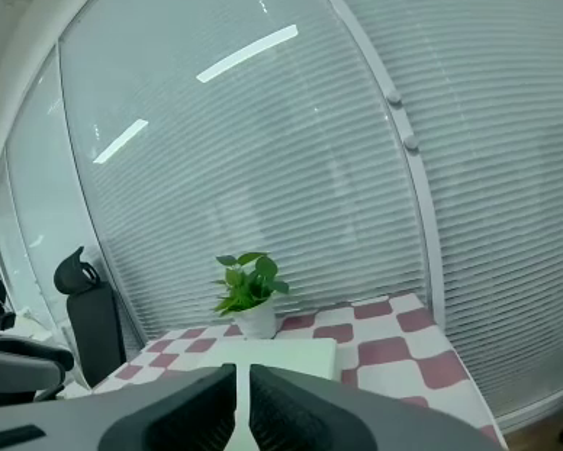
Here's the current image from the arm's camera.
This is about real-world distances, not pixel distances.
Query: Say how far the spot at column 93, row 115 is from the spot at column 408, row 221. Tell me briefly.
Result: Roughly 115 cm.
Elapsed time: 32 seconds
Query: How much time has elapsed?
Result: 32 seconds have elapsed.
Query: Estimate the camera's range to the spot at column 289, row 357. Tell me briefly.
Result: Roughly 30 cm from the viewpoint.
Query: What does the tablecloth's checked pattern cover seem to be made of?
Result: Fabric or plastic sheeting
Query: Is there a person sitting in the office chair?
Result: No, it's empty.
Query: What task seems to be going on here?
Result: It isn't clear, but the gripper seems to be near a pale, flat-topped object on a table.
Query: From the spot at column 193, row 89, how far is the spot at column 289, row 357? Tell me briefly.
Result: Estimated: 73 cm.
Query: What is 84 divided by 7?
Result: 12
